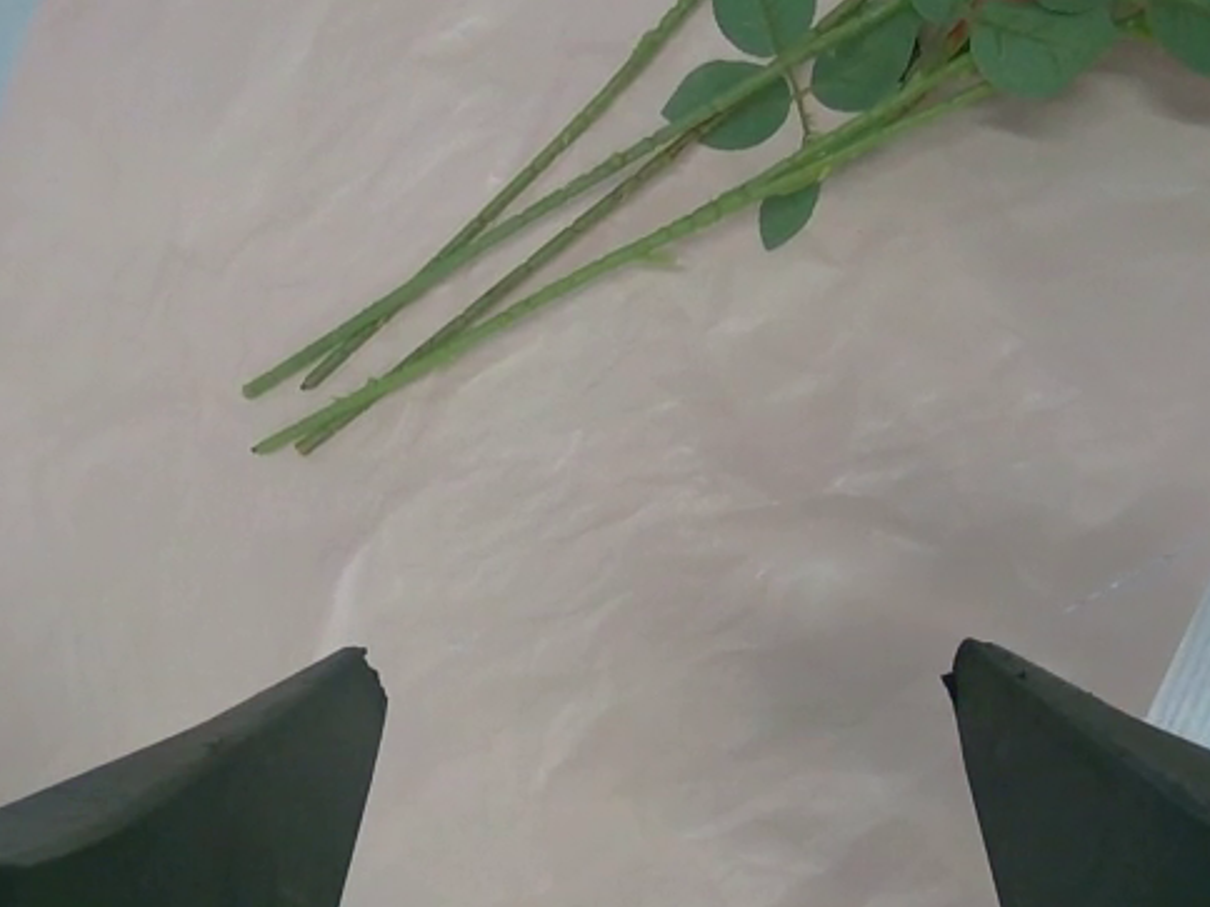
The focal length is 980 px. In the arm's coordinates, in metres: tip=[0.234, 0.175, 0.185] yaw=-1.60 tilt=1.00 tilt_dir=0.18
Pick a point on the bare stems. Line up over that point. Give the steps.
Bare stems: pixel (523, 263)
Spot straight below the gripper: (845, 646)
Offset right in the image ≈ -0.111 m
Offset up in the image ≈ 0.138 m
Image right, in the arm's axes = (cos(yaw), sin(yaw)) = (cos(-1.60), sin(-1.60)) = (-0.029, -1.000)
Image up, in the arm's axes = (-sin(yaw), cos(yaw)) = (1.000, -0.029)
Move = offset right × image right + offset up × image up = -0.111 × (-0.029, -1.000) + 0.138 × (1.000, -0.029) = (0.141, 0.107) m
Target = tip + move = (0.234, 0.175) + (0.141, 0.107) = (0.375, 0.282) m
Length of the move = √(0.141² + 0.107²) = 0.177 m
Lined up to begin with (within 0.02 m)? 0.177 ≥ 0.02, so no
